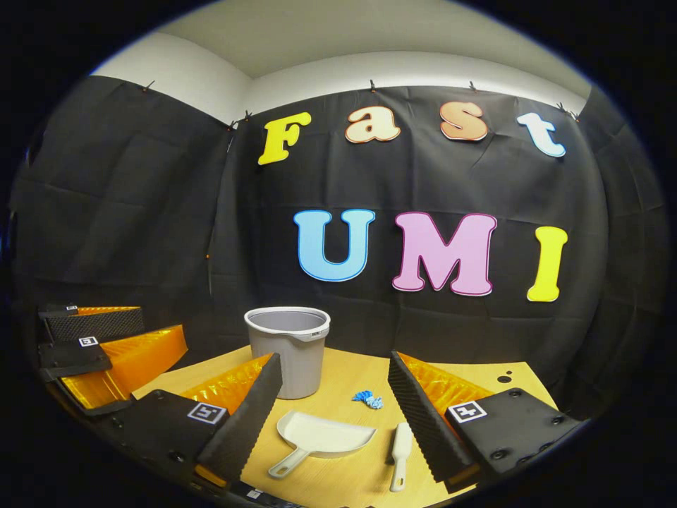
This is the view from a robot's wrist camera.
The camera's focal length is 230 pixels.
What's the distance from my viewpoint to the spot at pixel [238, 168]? roughly 1.434 meters
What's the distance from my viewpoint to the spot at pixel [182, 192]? roughly 1.118 meters
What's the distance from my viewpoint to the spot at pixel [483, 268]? roughly 0.825 meters
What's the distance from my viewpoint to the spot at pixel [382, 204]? roughly 1.029 meters
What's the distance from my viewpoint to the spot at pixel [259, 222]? roughly 1.311 meters
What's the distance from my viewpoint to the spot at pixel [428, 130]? roughly 0.957 meters
